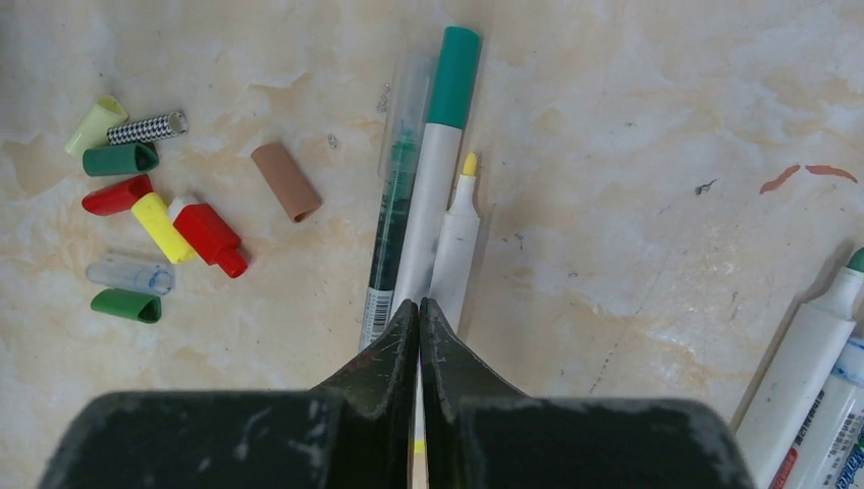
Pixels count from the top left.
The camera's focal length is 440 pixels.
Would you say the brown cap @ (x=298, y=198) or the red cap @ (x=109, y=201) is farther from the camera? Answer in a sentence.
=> Between the brown cap @ (x=298, y=198) and the red cap @ (x=109, y=201), the more distant from the lens is the red cap.
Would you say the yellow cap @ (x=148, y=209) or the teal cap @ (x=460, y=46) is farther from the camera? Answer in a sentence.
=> Between the yellow cap @ (x=148, y=209) and the teal cap @ (x=460, y=46), the more distant from the lens is the yellow cap.
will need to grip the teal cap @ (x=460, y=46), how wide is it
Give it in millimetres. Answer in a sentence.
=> Side to side, the width of the teal cap @ (x=460, y=46) is about 13mm.
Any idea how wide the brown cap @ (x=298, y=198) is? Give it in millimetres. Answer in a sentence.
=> The brown cap @ (x=298, y=198) is approximately 13mm in width.
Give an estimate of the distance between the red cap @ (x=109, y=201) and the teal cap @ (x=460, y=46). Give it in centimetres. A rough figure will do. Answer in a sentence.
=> In the real scene, the red cap @ (x=109, y=201) and the teal cap @ (x=460, y=46) are separated by 16cm, point to point.
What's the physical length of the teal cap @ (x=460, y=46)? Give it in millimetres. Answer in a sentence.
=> In the real world, the longest dimension of the teal cap @ (x=460, y=46) is about 30mm.
